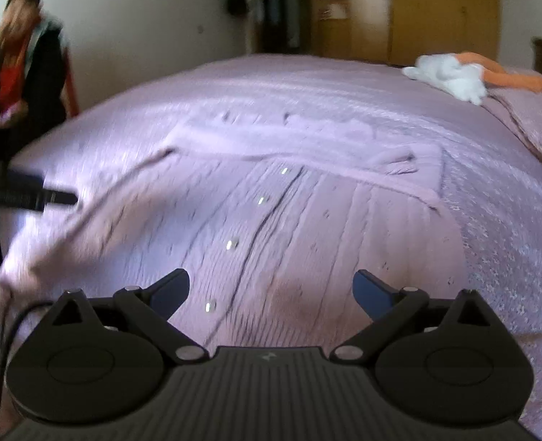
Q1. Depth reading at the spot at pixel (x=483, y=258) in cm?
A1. 23.2

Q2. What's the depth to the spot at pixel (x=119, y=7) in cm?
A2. 134.0

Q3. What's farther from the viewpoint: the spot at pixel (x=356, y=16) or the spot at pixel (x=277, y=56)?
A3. spot at pixel (x=356, y=16)

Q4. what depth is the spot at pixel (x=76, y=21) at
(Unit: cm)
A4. 109.9

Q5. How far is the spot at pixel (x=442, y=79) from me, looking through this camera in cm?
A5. 82.9

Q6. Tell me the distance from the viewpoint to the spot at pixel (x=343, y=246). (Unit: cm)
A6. 26.6

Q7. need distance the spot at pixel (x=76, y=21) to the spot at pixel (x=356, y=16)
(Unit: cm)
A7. 252.2

